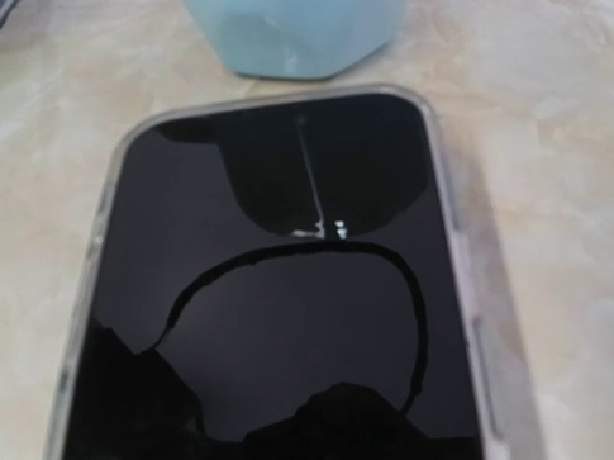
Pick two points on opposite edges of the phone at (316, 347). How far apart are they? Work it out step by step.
Real size ≈ 7.4 cm
Edge pixels: (68, 347), (477, 347)
Size in pixels = 477 − 68 = 409 px
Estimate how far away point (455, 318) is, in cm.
10.8
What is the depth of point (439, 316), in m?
0.109
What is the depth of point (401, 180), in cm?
12.8
